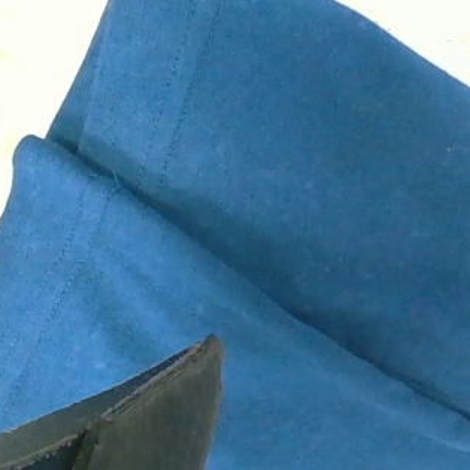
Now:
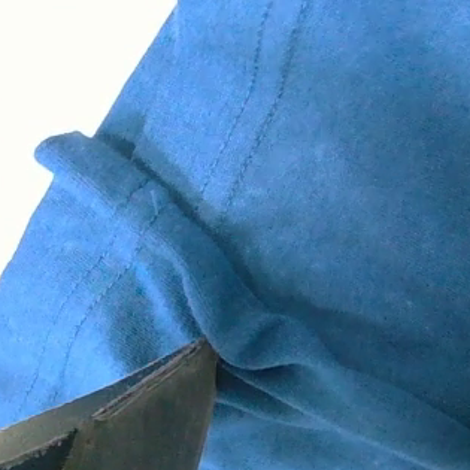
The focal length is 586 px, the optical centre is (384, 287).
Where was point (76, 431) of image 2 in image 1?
on the gripper
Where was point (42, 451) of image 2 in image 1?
on the gripper
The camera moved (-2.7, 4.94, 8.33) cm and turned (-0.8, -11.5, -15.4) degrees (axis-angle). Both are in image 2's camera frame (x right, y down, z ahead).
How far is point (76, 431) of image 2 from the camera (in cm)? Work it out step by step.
In image 1: it moves with the camera, so can't triangulate
Depth by eye: about 8.6 cm
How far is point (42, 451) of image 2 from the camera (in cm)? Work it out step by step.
In image 1: it moves with the camera, so can't triangulate
Depth by eye: about 7.8 cm
